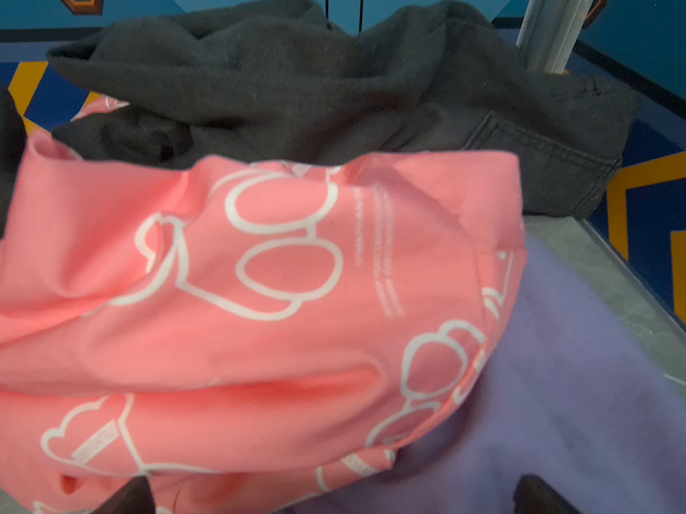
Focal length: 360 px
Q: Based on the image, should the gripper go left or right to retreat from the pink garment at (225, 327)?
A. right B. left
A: A.
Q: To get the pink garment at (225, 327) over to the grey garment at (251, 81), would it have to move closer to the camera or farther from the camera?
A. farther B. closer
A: A.
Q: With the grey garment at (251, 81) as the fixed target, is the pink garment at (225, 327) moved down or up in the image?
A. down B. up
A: B.
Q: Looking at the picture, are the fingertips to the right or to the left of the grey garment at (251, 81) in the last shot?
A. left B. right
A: B.
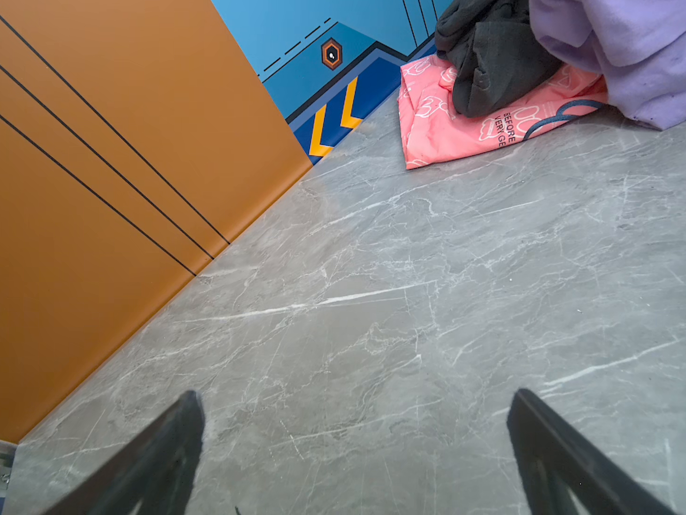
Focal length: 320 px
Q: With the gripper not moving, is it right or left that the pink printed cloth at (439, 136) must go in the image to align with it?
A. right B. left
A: B.
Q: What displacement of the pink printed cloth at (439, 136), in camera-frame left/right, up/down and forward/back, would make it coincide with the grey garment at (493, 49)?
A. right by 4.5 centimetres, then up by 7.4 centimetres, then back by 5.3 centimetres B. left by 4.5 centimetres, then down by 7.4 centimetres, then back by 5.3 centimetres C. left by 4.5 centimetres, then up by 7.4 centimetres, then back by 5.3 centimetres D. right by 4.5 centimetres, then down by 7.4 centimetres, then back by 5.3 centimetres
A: A.
